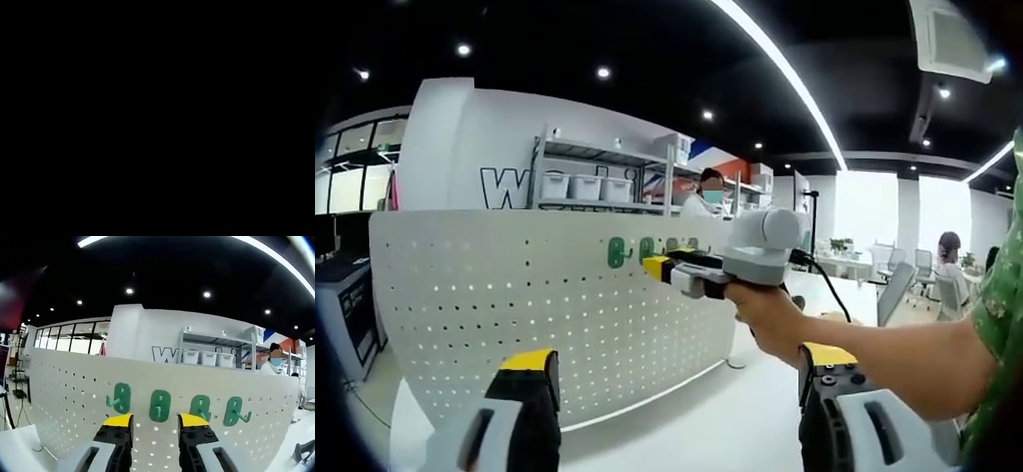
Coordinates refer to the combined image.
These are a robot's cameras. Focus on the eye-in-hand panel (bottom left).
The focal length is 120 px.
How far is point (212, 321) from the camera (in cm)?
252.1
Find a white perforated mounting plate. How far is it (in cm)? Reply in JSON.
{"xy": [63, 400], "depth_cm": 17.6}
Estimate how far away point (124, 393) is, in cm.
15.4
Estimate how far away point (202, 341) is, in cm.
233.5
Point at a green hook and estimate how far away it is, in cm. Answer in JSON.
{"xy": [160, 406], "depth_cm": 14.5}
